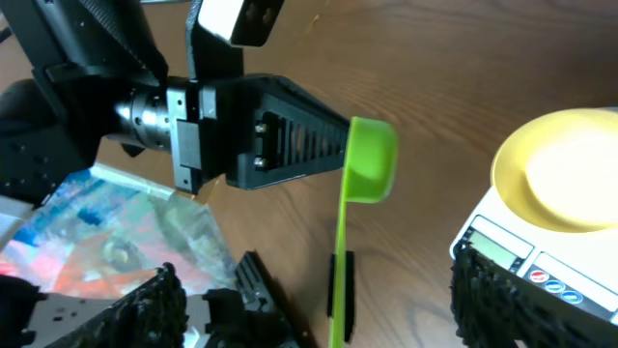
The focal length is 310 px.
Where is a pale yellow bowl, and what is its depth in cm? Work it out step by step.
Location: (554, 167)
Edges: (554, 112), (554, 230)
Span in pixels = 230 - 112 = 118 px
Physical span ~ 11.2 cm
Depth = focal length * physical span / span in pixels = 310 * 11.2 / 118 = 29.4 cm
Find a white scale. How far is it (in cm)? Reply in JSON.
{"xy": [565, 261], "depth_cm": 29.9}
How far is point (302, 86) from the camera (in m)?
0.825
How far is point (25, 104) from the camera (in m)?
0.205
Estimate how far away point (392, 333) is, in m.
0.414
